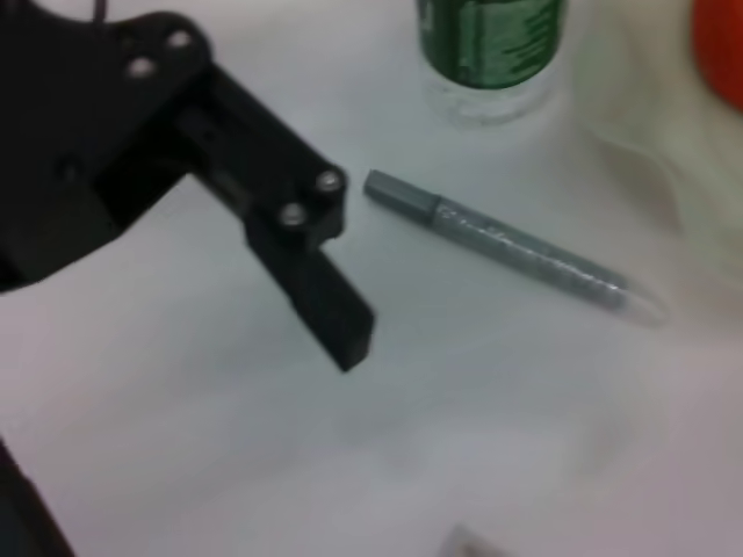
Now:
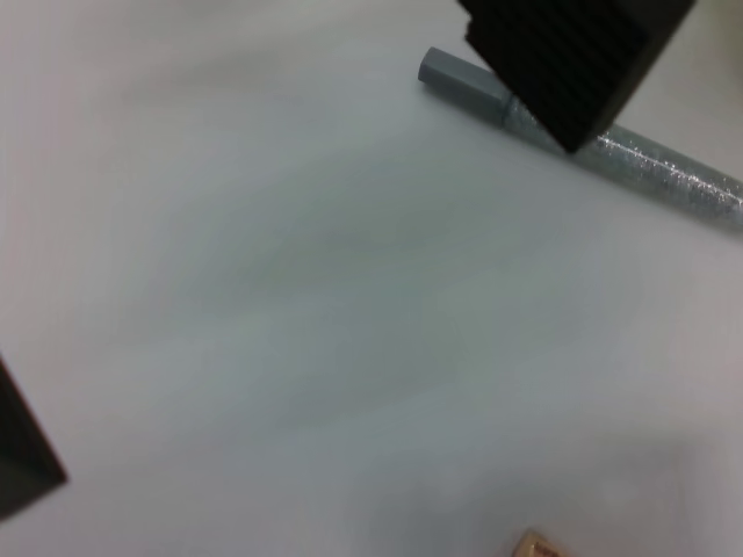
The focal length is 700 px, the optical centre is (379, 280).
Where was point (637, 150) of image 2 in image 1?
[530, 248]
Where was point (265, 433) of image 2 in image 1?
[256, 478]
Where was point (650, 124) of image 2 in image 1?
[545, 222]
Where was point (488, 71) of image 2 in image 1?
[417, 186]
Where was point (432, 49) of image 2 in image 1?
[373, 171]
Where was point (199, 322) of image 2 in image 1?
[203, 393]
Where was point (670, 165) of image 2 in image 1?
[556, 260]
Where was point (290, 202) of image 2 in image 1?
[270, 294]
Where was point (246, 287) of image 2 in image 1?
[238, 363]
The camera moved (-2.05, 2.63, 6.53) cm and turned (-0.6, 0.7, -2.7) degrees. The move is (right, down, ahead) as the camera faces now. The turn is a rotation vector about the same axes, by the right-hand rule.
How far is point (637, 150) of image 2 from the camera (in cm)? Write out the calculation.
Match in image 1: (530, 248)
Lens distortion: small
With the camera's turn undone = (530, 248) rotated by (0.6, -0.7, 2.7) degrees = (523, 248)
Parallax in x = 523 - 637 = -114 px
Pixels from centre = 523 - 379 = 144 px
Depth = (focal length * move right - pixels from centre * move ahead) / parallax = (700 * (-2.05) - 144 * 6.53) / (-114) = (-1435 - 940.32) / (-114) = -2375.32 / (-114) = 20.8 cm
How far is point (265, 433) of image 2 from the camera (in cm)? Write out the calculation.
Match in image 1: (256, 478)
Lens distortion: small
With the camera's turn undone = (256, 478) rotated by (0.6, -0.7, 2.7) degrees = (239, 464)
Parallax in y = 464 - 433 = 31 px
Pixels from centre = 464 - 280 = 184 px
Depth = (focal length * move down - pixels from centre * move ahead) / parallax = (700 * 2.63 - 184 * 6.53) / 31 = (1841 - 1201.52) / 31 = 639.48 / 31 = 20.6 cm
